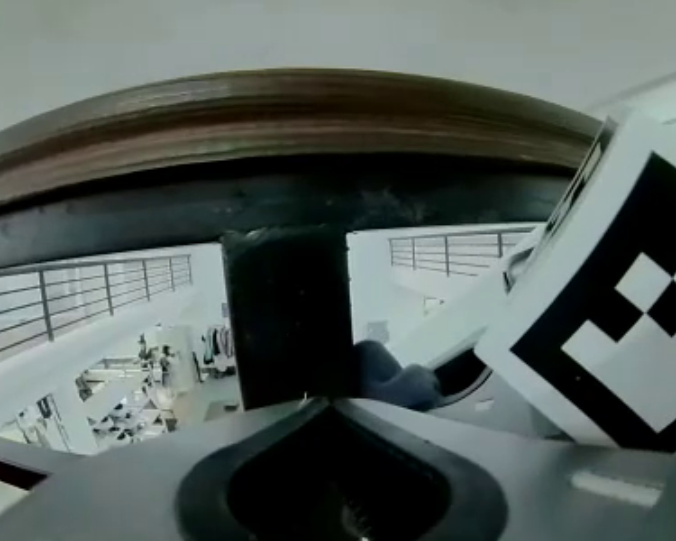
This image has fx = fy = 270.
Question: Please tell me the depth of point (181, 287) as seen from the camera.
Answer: 252.1 inches

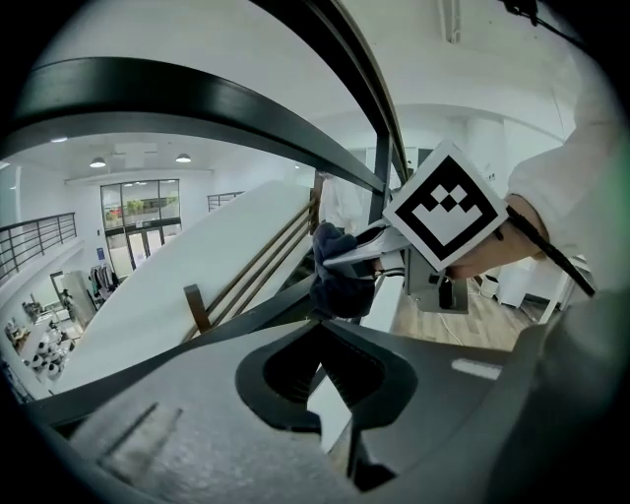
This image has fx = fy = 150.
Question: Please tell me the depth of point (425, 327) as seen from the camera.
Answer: 32.0 inches

